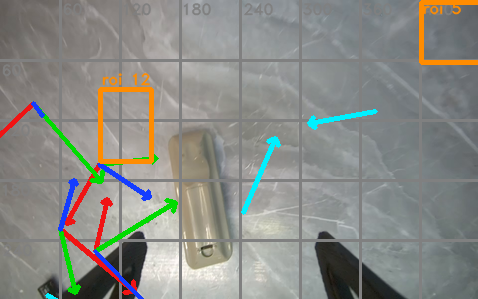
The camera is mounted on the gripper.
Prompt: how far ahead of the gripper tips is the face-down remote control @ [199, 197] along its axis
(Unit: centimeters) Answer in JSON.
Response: {"estimate_cm": 7.2}

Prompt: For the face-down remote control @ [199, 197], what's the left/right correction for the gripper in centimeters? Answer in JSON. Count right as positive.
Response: {"right_cm": -3.3}

